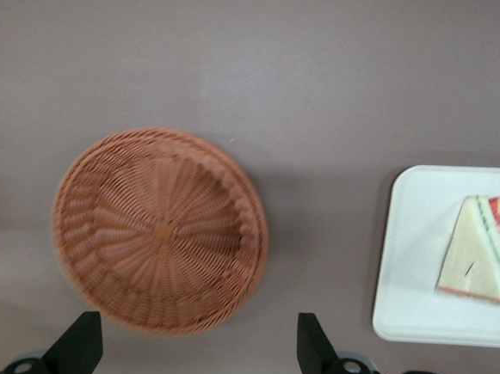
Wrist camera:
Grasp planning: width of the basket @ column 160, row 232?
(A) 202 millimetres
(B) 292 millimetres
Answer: B
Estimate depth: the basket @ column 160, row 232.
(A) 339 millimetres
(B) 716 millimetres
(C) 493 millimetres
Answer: C
